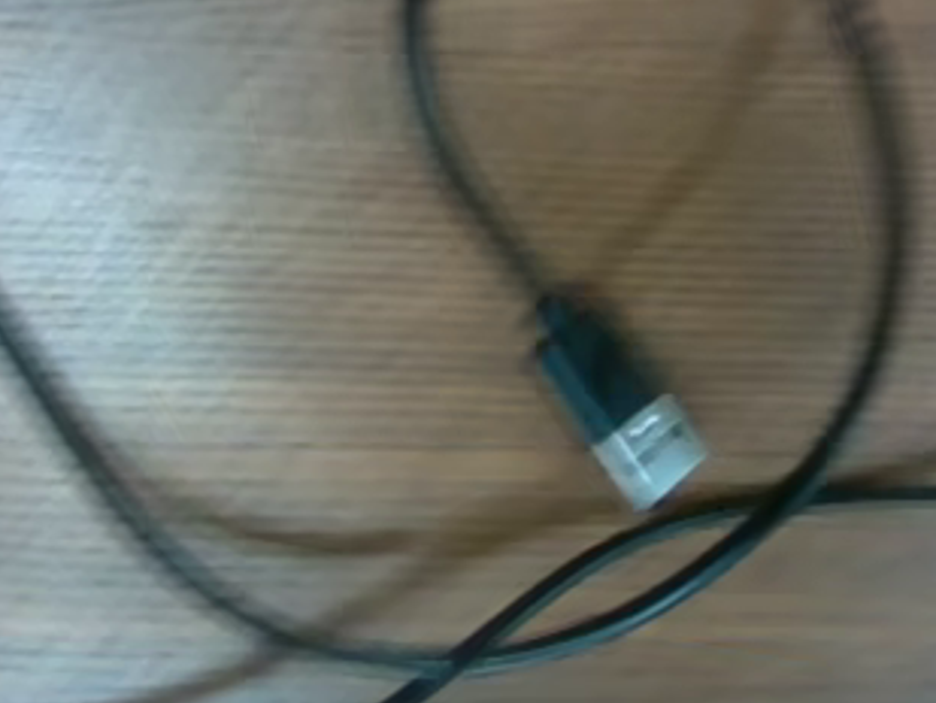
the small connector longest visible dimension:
35 millimeters
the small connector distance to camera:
148 millimeters
